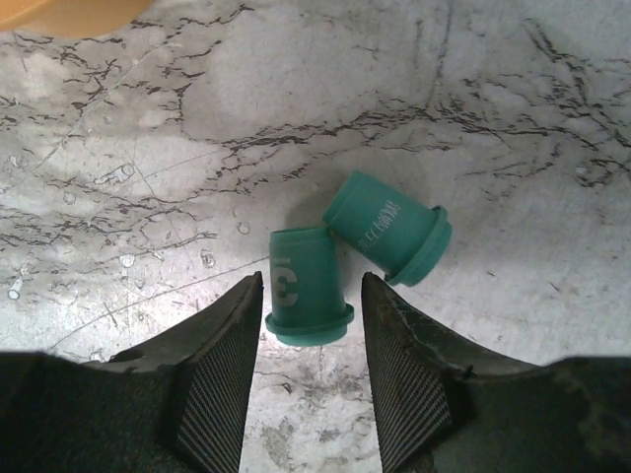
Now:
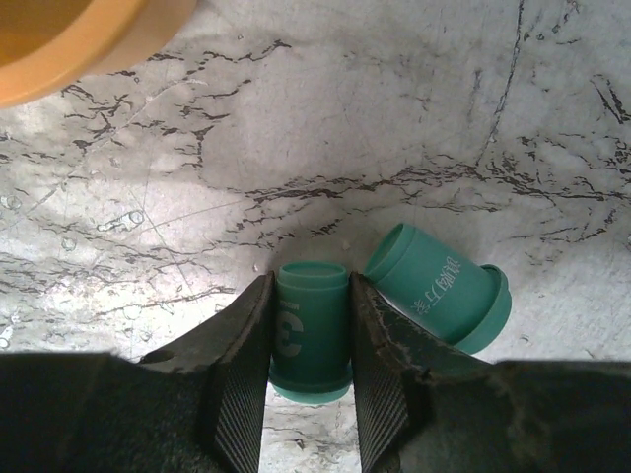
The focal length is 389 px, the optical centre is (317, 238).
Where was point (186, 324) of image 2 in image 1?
[176, 270]
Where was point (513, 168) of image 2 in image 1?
[460, 108]
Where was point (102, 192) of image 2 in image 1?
[97, 148]
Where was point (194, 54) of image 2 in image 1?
[172, 21]
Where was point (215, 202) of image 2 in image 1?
[196, 153]
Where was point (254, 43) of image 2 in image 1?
[222, 8]
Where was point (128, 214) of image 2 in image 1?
[121, 167]
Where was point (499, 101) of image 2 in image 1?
[440, 47]
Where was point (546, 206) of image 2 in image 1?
[495, 143]
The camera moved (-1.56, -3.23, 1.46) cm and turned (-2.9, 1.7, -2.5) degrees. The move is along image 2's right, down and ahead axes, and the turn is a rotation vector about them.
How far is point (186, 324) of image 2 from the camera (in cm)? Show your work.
Same point in image 1: (176, 270)
Lens distortion: small
With the camera's turn undone = (176, 270) rotated by (2.9, -1.7, 2.5) degrees = (162, 244)
Parallax in y = 244 − 324 = -80 px
Pixels from centre = 244 − 238 = 6 px
Depth = (focal length × move down − pixels from centre × move ahead) / parallax = (389 × (-3.23) − 6 × 1.46) / (-80) = (-1256.47 − 8.76) / (-80) = -1265.23 / (-80) = 15.8 cm
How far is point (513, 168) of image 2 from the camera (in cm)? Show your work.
Same point in image 1: (460, 108)
Lens distortion: small
With the camera's turn undone = (460, 108) rotated by (2.9, -1.7, 2.5) degrees = (455, 93)
Parallax in y = 93 − 168 = -75 px
Pixels from centre = 93 − 238 = -145 px
Depth = (focal length × move down − pixels from centre × move ahead) / parallax = (389 × (-3.23) − (-145) × 1.46) / (-75) = (-1256.47 − (-211.7)) / (-75) = -1044.77 / (-75) = 13.9 cm
